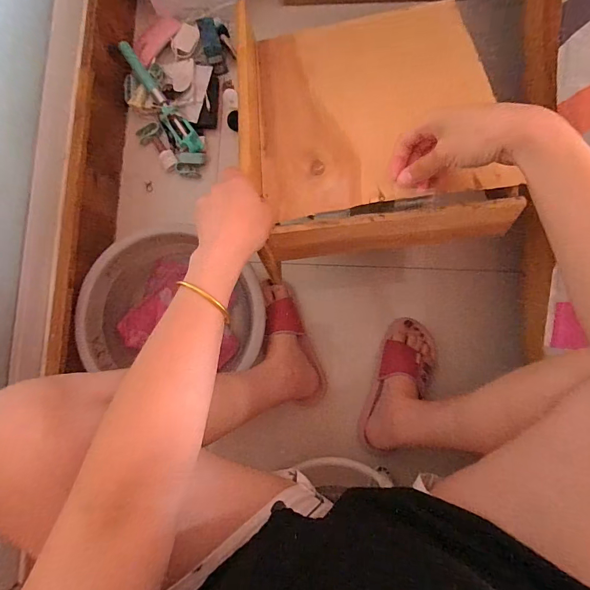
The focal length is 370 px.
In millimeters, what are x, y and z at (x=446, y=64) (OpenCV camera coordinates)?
(188, -286, 464)

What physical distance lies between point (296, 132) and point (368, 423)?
486mm

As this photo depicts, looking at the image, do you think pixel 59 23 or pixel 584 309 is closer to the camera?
pixel 584 309

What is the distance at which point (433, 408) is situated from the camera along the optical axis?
513 millimetres

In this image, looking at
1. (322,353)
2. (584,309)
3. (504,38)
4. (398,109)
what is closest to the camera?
(584,309)

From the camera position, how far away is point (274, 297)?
684 millimetres

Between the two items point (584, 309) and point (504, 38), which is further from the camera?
point (504, 38)

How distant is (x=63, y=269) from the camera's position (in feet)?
1.999

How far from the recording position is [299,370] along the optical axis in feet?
2.037

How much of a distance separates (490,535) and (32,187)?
727 mm

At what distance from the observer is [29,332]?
560 mm

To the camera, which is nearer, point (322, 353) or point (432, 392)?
point (432, 392)

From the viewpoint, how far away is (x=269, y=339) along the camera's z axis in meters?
0.651

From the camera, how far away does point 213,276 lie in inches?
13.34

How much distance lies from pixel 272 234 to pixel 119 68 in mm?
576

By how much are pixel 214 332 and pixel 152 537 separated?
15.4 centimetres

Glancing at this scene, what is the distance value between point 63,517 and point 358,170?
419mm

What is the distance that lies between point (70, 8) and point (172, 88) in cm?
19.1

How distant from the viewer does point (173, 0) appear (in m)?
0.748

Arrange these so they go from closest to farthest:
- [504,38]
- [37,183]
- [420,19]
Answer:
[420,19] → [37,183] → [504,38]

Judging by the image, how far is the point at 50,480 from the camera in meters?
0.300

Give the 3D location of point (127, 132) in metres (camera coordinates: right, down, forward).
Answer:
(-0.353, -0.342, 0.790)

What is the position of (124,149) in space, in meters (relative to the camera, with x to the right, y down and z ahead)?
(-0.366, -0.311, 0.803)
